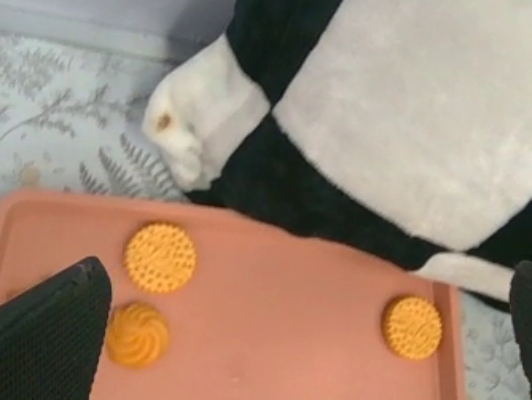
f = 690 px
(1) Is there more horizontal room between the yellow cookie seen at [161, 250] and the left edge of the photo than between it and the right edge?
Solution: No.
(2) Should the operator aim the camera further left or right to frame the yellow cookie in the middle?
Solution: Left.
